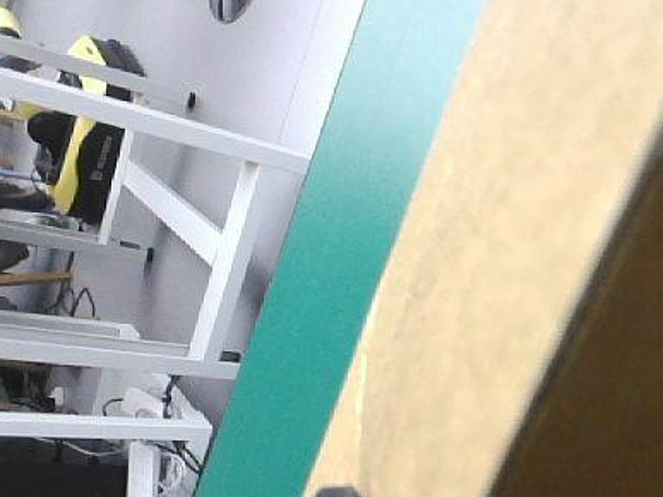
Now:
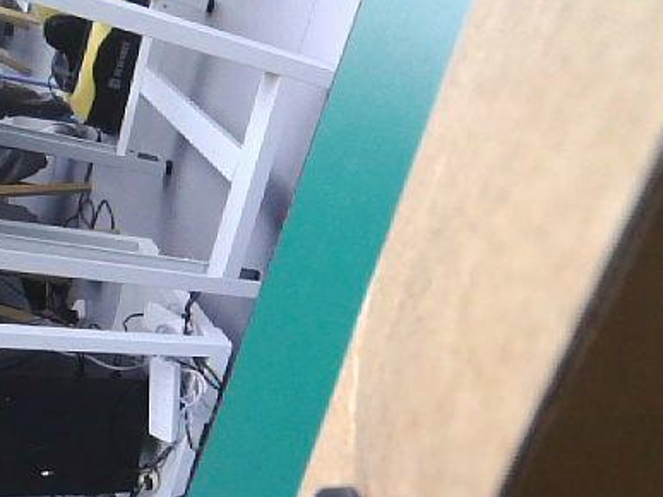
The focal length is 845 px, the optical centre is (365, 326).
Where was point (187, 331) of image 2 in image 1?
[167, 415]
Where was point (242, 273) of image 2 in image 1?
[223, 355]
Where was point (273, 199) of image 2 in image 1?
[253, 283]
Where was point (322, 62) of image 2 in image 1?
[299, 151]
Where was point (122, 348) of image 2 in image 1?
[101, 433]
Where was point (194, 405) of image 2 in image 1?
[173, 489]
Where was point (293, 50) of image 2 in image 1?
[272, 140]
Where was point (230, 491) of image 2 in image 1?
out of view
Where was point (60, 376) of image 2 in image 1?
[37, 462]
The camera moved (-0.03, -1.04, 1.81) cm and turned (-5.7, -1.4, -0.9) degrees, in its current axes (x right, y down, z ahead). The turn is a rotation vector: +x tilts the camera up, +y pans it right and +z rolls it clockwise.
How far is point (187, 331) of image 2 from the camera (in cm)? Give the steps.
Same point in image 1: (167, 415)
Lens distortion: small
With the camera's turn undone = (167, 415) rotated by (5.7, 1.4, 0.9) degrees = (189, 327)
Disparity in y = 327 − 331 = -4 px, too small to triangulate
Depth by eye ≈ 225.9 cm
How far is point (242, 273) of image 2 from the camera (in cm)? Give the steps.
Same point in image 1: (223, 355)
Lens distortion: small
With the camera's turn undone = (223, 355) rotated by (5.7, 1.4, 0.9) degrees = (244, 269)
Disparity in y = 269 − 273 = -4 px, too small to triangulate
Depth by eye ≈ 217.6 cm
